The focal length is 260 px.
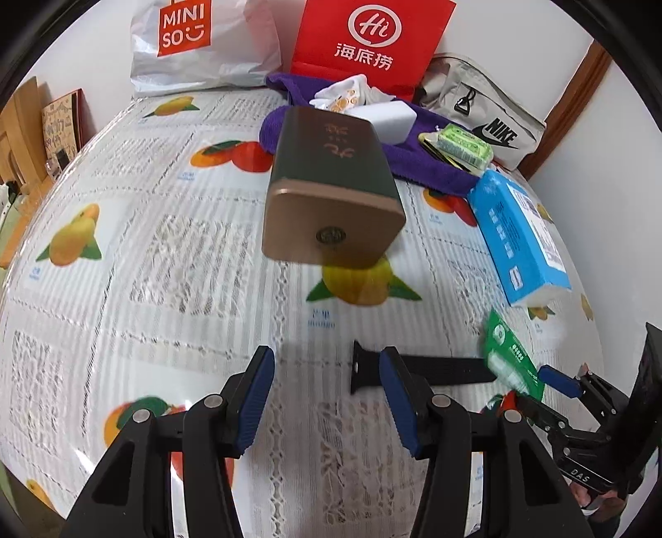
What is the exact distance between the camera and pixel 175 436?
61 mm

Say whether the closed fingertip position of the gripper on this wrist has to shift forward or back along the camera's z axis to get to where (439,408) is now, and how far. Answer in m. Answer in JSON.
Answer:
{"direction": "back", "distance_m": 0.061}

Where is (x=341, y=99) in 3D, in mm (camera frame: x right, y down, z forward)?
(18, -227, 245)

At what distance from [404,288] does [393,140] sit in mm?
174

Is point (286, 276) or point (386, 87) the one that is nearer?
point (286, 276)

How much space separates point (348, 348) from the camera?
15.4 cm

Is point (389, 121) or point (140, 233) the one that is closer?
point (140, 233)

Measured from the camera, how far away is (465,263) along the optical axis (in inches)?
8.87

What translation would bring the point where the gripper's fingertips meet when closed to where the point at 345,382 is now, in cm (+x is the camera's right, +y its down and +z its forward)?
(1.1, 2.1, 1.3)

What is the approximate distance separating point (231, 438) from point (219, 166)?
220 millimetres

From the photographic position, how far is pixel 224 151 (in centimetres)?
21.2

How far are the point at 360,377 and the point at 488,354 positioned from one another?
113 millimetres

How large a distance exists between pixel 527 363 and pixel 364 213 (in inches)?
7.70

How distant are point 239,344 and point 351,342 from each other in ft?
0.223

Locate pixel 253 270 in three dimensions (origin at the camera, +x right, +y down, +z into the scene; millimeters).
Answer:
(-48, -11, 163)

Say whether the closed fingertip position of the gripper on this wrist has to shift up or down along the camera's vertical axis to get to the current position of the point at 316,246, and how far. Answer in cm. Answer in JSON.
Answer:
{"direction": "up", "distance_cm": 6.1}

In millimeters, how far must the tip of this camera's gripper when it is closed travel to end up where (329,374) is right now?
21

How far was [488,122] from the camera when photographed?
354mm

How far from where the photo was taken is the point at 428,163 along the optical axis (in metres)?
0.235

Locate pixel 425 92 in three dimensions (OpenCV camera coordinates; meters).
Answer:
(0.191, -0.381, 0.360)

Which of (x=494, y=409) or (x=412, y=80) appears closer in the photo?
(x=494, y=409)

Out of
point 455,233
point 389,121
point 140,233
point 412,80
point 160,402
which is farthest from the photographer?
point 412,80

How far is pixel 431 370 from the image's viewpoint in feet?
0.526

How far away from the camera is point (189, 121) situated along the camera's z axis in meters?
0.228

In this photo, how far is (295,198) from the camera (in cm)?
12.4

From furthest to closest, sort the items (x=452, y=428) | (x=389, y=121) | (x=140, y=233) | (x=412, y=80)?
(x=412, y=80), (x=389, y=121), (x=140, y=233), (x=452, y=428)

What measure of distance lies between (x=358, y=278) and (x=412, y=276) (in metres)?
0.048
